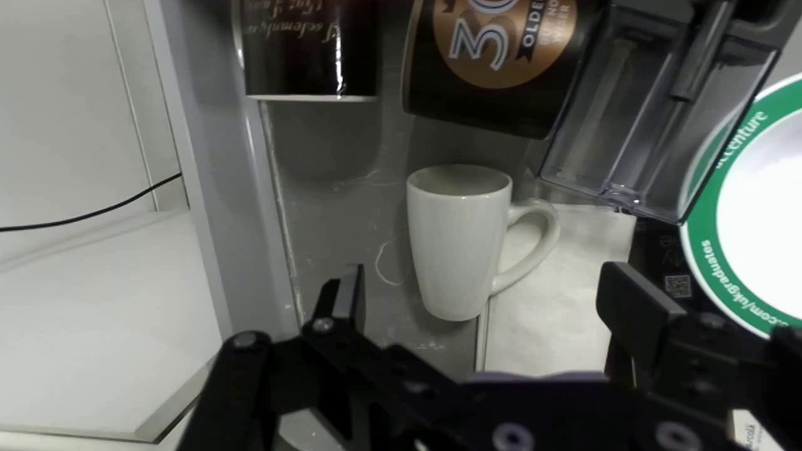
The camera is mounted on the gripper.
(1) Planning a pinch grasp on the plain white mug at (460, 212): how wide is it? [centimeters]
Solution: Around 10.2 cm, I'd say.
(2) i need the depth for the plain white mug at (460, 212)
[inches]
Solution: 10.5 in from the camera.
